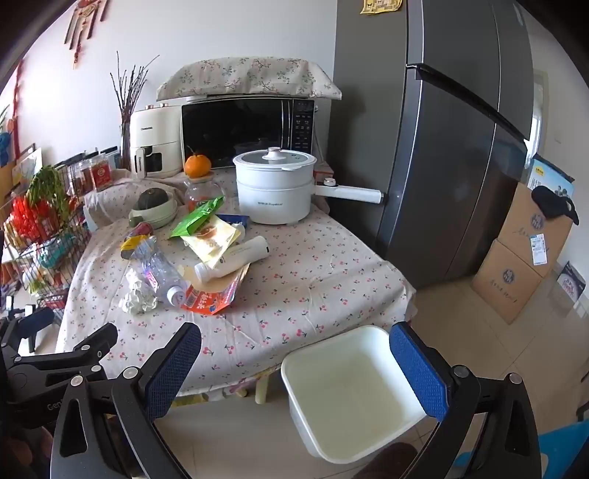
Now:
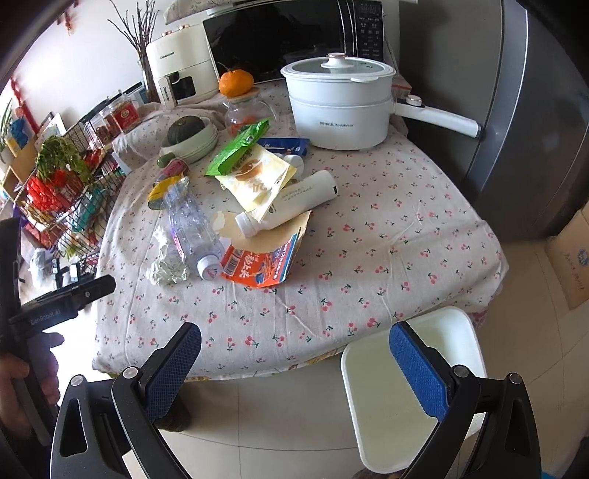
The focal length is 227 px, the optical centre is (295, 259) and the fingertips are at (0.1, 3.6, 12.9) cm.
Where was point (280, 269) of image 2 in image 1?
[229, 296]
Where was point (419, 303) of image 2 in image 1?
[335, 318]
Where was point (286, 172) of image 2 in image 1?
[234, 234]
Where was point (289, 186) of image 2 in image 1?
[234, 246]
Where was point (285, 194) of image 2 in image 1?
[231, 251]
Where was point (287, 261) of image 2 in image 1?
[233, 292]
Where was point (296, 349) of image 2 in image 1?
[244, 355]
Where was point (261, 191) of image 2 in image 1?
[215, 246]
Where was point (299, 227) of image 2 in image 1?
[241, 271]
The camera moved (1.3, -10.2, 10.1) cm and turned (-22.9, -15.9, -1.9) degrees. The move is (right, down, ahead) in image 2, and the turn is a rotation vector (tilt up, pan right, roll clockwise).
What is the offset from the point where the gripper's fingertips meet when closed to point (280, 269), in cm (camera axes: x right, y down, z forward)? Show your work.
Same point in image 1: (229, 296)
Lens distortion: small
Corrected for the turn = (229, 296) rotated by (22.9, 15.9, 1.9) degrees = (294, 203)
Shift in y = 203 - 269 = -66 px
Pixels from centre = 203 - 259 = -56 px
Depth = (focal length * move down - pixels from centre * move ahead) / shift = (227 * (-10.2) - (-56) * 10.1) / (-66) = (-2315.4 - (-565.6)) / (-66) = -1749.8 / (-66) = 26.5 cm
Right of the camera = (x - centre x) * depth / focal length = (280 - 295) * 26.5 / 227 = -1.8 cm
Down from the camera = (y - centre y) * depth / focal length = (269 - 259) * 26.5 / 227 = 1.2 cm
From the fingertips = (right, down, depth) - fingertips = (-1.8, 1.2, 26.5) - (0.1, 3.6, 12.9) = (-1.9, -2.4, 13.6) cm
If I closed now, would that point be between the fingertips? no
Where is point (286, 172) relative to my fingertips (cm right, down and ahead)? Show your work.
Same point in image 1: (234, 234)
Lens distortion: too large to triangulate
Depth ≈ 29.6 cm
Right of the camera ≈ -1.2 cm
Down from the camera ≈ -12.0 cm
From the fingertips = (right, down, depth) - fingertips = (-1.2, -12.0, 29.6) - (0.1, 3.6, 12.9) = (-1.3, -15.6, 16.7) cm
If I closed now, would that point be between the fingertips? no
